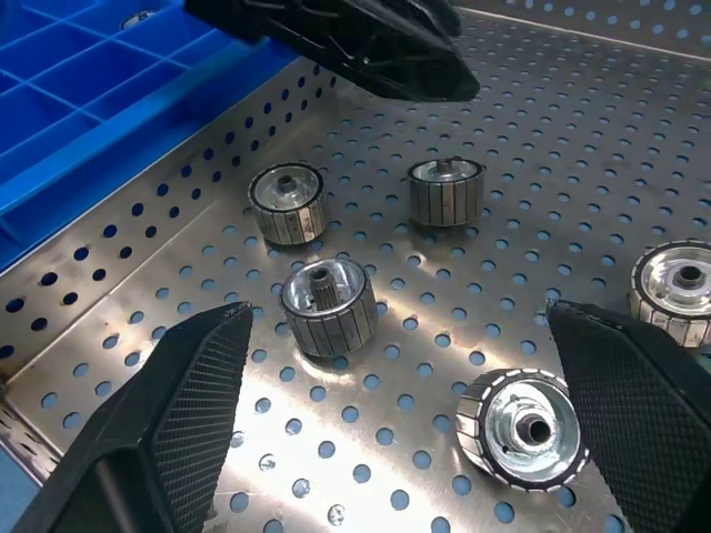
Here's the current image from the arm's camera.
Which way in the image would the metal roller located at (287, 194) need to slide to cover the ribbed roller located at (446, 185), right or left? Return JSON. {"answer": "right"}
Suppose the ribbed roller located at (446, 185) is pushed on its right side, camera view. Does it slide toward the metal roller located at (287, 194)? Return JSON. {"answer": "yes"}
